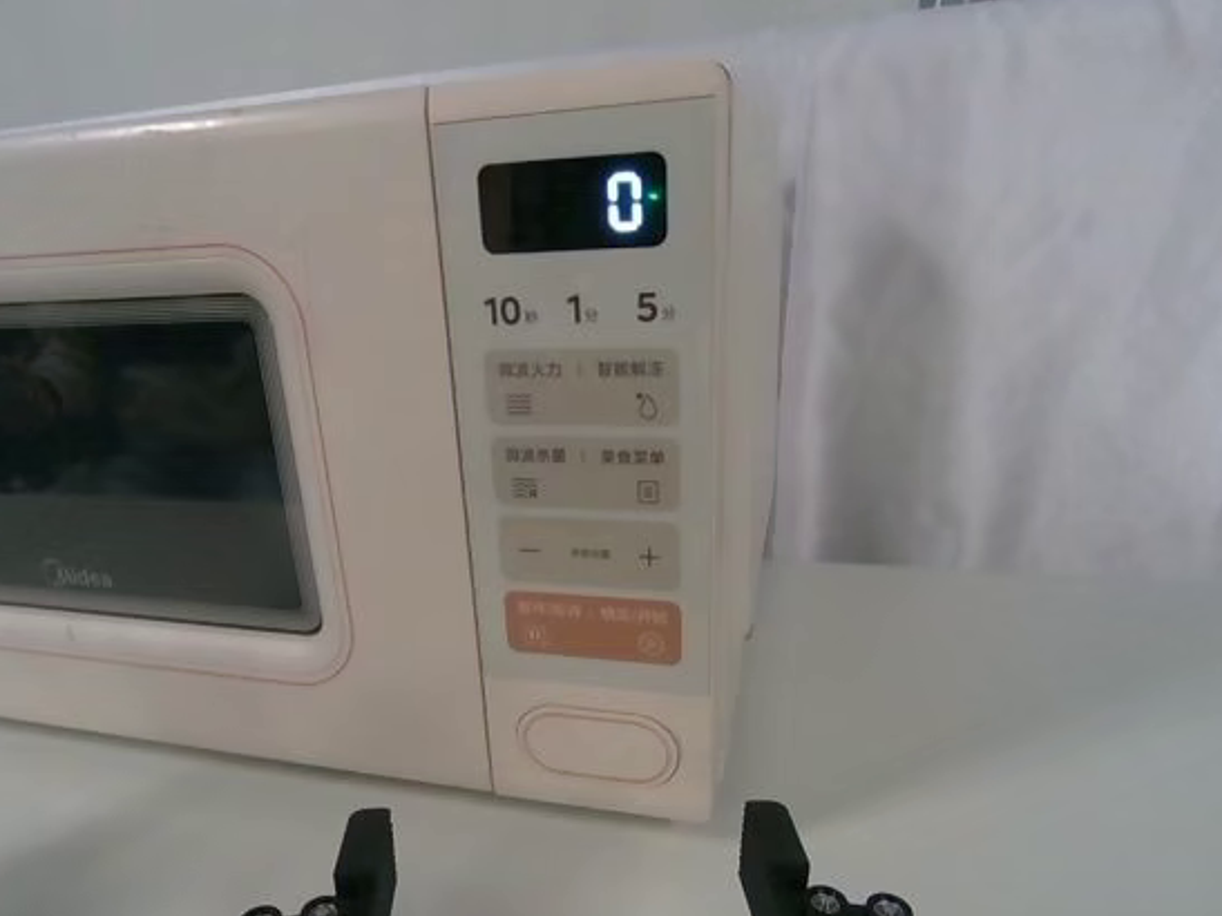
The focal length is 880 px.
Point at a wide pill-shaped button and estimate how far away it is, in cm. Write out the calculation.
Position in the image: (599, 745)
Edges: (518, 735), (678, 754)
Size in the image = √((678 - 518)² + (754 - 735)²) = 161 px
Actual size ≈ 5.7 cm
Distance from the camera = focal length · actual size / size in the image = 880 · 5.7 / 161 = 31.2 cm
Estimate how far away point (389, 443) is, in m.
0.287
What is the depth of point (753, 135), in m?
0.288
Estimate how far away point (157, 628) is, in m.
0.356
